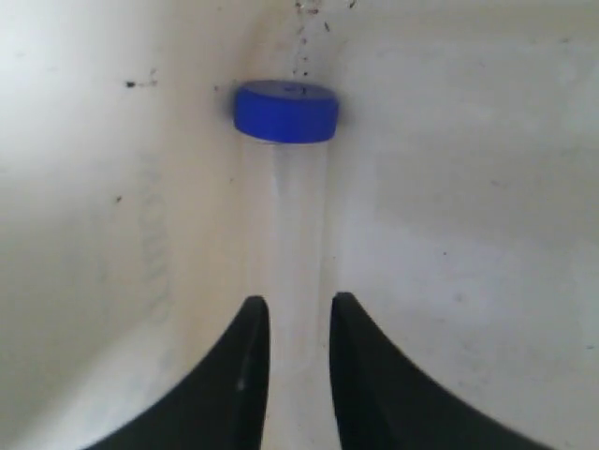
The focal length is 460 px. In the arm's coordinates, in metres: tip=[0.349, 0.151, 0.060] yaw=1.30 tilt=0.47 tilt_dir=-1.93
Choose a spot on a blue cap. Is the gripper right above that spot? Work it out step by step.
Blue cap: at (284, 111)
Spot straight below the gripper: (364, 251)
Offset right in the image ≈ -0.020 m
Offset up in the image ≈ 0.052 m
Image right, in the arm's axes = (cos(yaw), sin(yaw)) = (cos(1.30), sin(1.30)) = (0.267, 0.964)
Image up, in the arm's axes = (-sin(yaw), cos(yaw)) = (-0.964, 0.267)
Move = offset right × image right + offset up × image up = -0.020 × (0.267, 0.964) + 0.052 × (-0.964, 0.267) = (-0.055, -0.005) m
Target = tip + move = (0.349, 0.151) + (-0.055, -0.005) = (0.294, 0.146) m
Distance to move = √((-0.055)² + (-0.005)²) = 0.055 m
Lined up (within 0.02 m)? 0.055 ≥ 0.02, so no
